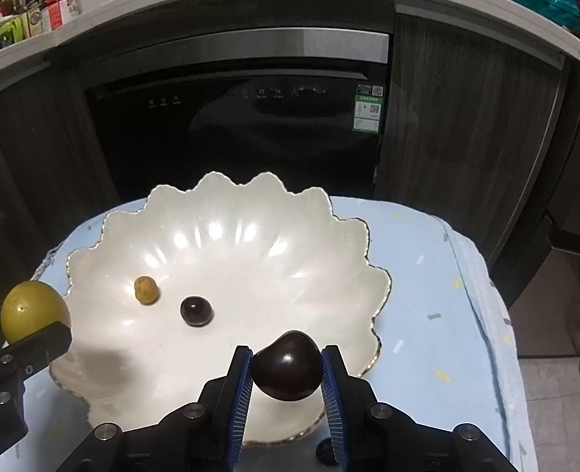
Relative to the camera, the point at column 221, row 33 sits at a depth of 39 cm.
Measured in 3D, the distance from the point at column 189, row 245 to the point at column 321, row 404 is 23 cm.
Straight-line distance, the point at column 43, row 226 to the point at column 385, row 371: 65 cm.
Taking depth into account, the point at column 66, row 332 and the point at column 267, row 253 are 21 cm apart.
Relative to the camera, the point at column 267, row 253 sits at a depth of 31 cm.
